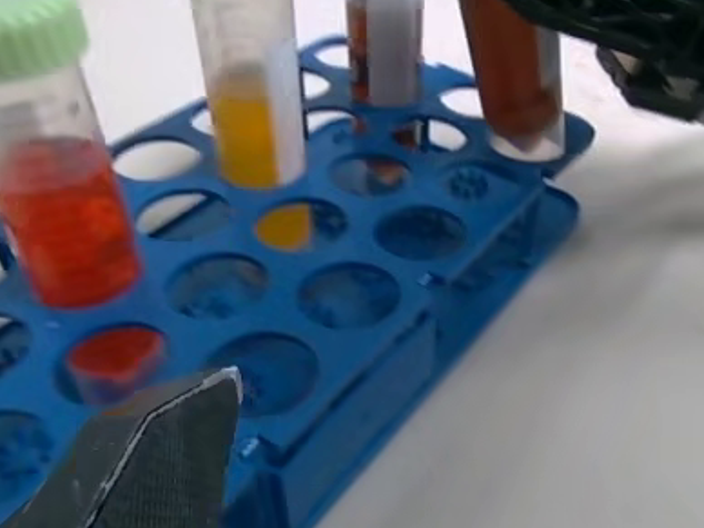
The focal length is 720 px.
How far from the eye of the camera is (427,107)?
0.912ft

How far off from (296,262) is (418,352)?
0.044m

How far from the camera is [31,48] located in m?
0.160

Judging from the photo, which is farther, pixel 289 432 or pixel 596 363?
pixel 596 363

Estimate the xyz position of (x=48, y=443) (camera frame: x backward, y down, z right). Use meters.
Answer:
(-0.170, 0.042, -0.070)

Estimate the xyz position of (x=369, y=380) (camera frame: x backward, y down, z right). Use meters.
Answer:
(-0.187, 0.031, 0.005)

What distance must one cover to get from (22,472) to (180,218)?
0.105 m

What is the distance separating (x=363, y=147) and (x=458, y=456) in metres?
0.116

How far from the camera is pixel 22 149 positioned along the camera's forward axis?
0.172m

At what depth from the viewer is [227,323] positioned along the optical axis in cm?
18.9

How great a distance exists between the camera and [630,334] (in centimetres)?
23.9

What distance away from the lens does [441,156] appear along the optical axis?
253 mm

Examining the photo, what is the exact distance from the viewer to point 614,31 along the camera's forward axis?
204 mm

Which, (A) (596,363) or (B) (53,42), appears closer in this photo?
(B) (53,42)

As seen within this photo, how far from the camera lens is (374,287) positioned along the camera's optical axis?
8.02 inches

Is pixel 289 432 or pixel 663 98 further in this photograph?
pixel 663 98

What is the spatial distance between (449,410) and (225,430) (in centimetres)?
13.4

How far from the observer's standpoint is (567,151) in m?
0.255

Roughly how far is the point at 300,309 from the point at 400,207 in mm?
55

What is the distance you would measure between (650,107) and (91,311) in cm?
18.8

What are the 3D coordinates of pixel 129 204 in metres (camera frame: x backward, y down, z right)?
(-0.242, -0.019, -0.071)
